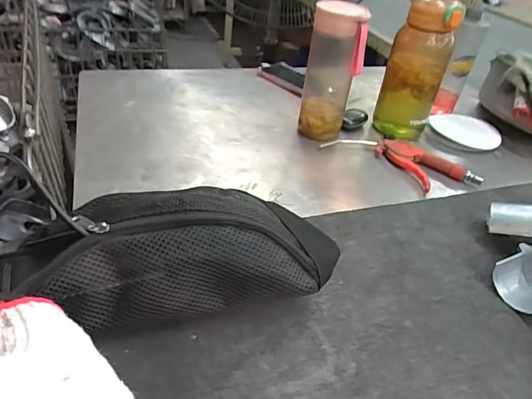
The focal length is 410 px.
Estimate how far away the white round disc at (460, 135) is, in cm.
71.7
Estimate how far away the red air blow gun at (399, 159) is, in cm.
60.1
